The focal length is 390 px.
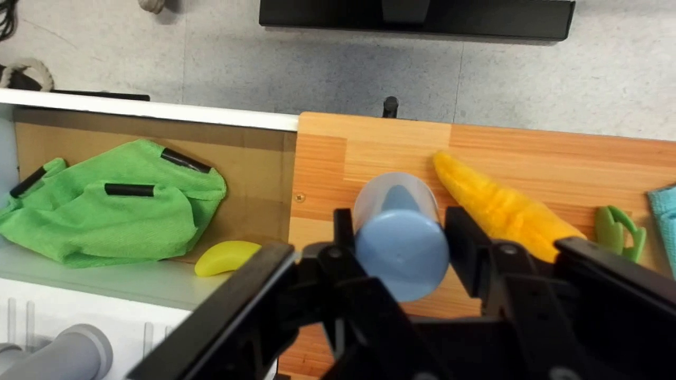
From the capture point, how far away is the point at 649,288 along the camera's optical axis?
0.344 ft

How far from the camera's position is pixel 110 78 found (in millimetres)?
934

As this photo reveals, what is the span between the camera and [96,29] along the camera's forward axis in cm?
92.2

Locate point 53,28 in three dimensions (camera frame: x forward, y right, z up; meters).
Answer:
(0.941, -0.688, 0.393)

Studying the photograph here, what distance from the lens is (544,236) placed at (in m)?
0.22

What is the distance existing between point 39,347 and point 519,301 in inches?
16.09

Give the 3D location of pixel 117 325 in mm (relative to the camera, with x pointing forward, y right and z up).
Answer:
(325, -184, -113)

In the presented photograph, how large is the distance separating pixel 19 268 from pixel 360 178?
1.096 ft

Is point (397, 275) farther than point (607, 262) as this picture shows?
Yes

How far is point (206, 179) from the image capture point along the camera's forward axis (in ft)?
1.28

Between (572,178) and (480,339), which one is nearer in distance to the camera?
(480,339)

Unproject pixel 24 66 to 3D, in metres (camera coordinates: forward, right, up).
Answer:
(0.969, -0.783, 0.310)

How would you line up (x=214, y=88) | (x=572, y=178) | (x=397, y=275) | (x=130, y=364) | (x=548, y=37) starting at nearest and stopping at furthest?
(x=397, y=275), (x=572, y=178), (x=130, y=364), (x=548, y=37), (x=214, y=88)

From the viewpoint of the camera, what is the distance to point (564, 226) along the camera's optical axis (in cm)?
22.4

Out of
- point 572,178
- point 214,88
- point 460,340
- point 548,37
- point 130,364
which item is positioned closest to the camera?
point 460,340

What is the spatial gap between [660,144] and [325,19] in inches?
26.89

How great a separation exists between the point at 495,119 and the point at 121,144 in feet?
2.26

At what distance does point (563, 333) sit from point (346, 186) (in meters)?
0.21

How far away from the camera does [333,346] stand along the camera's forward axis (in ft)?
0.38

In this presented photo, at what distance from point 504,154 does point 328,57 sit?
0.65 m

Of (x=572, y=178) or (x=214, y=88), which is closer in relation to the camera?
(x=572, y=178)

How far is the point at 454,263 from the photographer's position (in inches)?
6.23

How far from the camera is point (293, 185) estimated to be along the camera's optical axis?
0.954ft
